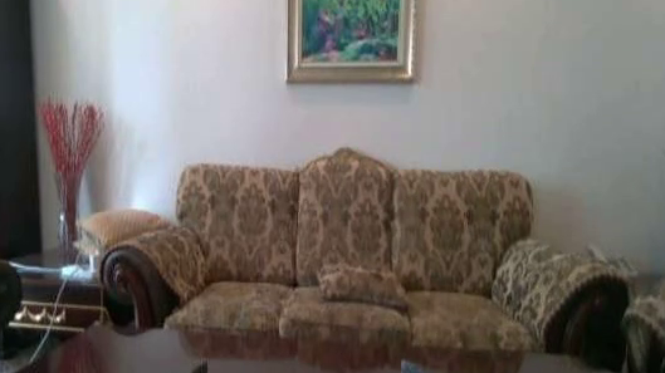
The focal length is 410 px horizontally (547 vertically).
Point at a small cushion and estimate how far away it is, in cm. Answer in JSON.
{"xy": [343, 283], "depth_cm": 192.7}
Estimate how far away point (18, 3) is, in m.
2.687
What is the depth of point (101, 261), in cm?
190.7
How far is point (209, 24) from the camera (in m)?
2.677
